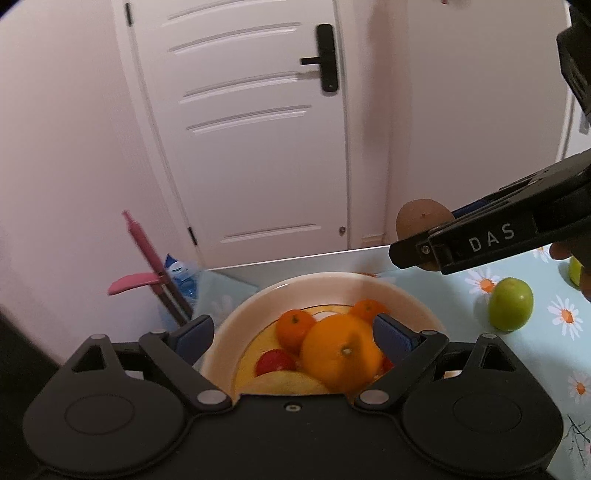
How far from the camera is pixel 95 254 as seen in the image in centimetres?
64.3

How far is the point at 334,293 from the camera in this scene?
262mm

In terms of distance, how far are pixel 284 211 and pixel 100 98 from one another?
917 millimetres

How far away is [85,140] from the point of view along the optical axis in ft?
1.91

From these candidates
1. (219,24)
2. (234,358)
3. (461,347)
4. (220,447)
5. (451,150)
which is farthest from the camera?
(219,24)

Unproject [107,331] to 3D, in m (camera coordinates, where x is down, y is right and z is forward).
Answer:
(0.219, -0.537, 0.641)

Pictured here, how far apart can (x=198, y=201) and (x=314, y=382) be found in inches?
45.23

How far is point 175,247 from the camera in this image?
1.21 metres

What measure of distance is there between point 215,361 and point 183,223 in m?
1.15

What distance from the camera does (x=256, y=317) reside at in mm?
249

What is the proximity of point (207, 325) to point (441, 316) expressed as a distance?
0.23 meters

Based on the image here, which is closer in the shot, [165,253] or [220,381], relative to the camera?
[220,381]

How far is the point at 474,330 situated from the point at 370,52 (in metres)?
1.02

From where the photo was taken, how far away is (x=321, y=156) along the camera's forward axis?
108.4 centimetres

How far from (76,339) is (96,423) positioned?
696mm

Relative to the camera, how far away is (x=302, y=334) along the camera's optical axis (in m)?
0.22

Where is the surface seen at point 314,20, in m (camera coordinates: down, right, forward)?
(-0.842, 0.076, 0.715)

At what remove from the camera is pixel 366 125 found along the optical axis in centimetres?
100.1

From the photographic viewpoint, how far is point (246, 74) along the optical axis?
844mm

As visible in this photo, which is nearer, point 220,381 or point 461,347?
point 461,347

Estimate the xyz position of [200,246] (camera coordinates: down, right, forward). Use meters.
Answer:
(-0.046, -0.470, 1.334)

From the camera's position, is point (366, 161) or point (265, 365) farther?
point (366, 161)

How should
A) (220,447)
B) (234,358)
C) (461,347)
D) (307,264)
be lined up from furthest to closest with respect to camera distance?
1. (307,264)
2. (234,358)
3. (461,347)
4. (220,447)
